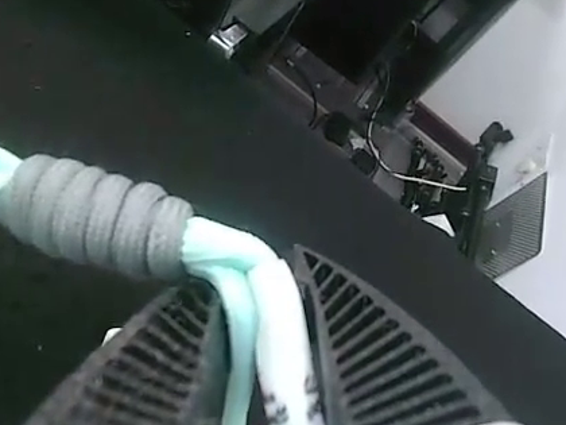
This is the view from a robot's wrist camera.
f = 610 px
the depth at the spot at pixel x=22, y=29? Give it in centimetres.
Around 43.9 centimetres.
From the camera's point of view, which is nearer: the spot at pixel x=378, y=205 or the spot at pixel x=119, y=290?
The spot at pixel x=119, y=290.
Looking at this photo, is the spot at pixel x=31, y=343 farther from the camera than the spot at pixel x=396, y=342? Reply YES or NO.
YES.
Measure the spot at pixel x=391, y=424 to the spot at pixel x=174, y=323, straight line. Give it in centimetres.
Around 4.0 centimetres.
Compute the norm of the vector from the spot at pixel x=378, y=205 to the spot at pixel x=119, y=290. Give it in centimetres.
Around 22.9 centimetres.
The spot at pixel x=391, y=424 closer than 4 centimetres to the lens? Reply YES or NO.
NO.
